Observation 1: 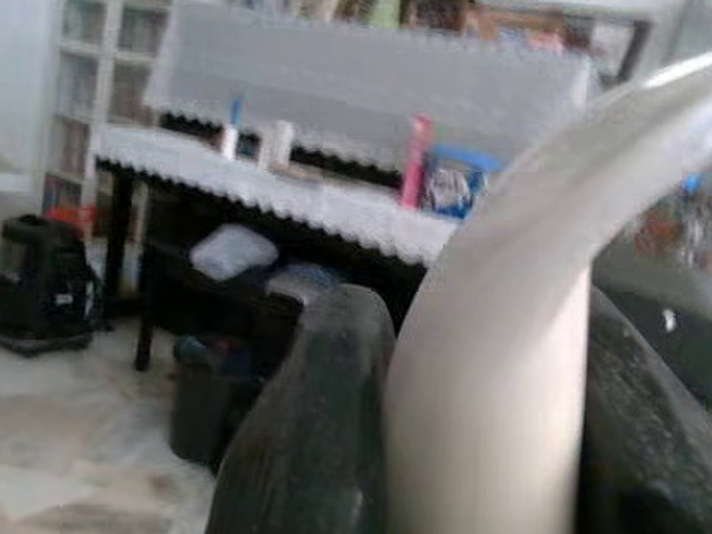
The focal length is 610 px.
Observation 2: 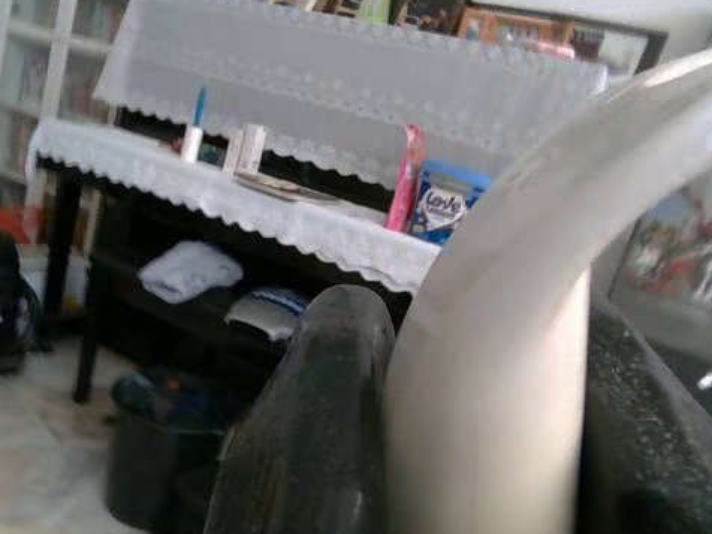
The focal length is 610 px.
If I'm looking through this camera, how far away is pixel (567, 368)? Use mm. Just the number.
61
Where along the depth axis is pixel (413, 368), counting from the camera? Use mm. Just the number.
64
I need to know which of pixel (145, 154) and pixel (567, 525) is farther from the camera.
pixel (145, 154)
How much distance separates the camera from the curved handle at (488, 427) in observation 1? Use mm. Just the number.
60
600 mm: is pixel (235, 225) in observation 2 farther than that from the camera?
yes
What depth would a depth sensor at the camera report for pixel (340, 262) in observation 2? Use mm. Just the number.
1273
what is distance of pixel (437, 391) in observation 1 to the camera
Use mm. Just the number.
63
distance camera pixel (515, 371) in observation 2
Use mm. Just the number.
59
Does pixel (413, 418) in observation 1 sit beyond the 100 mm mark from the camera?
no
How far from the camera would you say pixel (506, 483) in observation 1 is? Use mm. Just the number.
60
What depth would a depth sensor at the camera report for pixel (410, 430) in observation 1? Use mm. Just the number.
65
